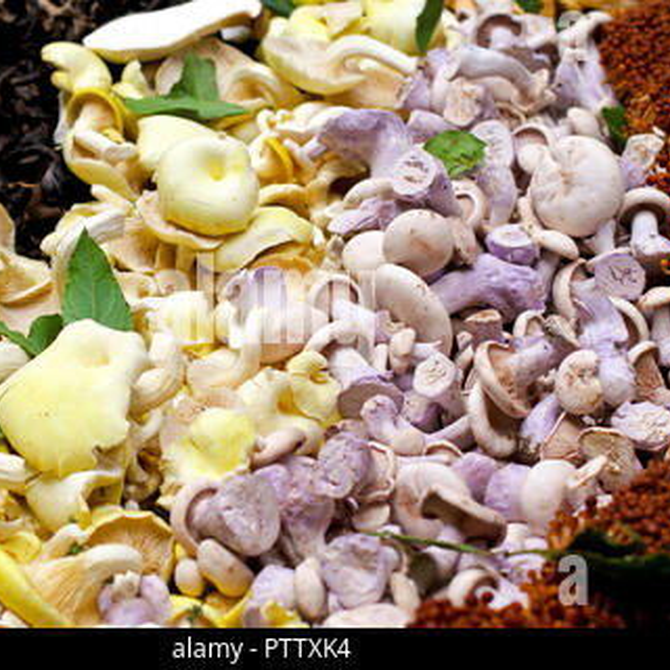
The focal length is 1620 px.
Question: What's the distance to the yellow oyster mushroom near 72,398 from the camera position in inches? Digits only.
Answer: 26.9

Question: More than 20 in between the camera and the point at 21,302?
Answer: Yes.

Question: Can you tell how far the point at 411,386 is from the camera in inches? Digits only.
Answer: 29.7

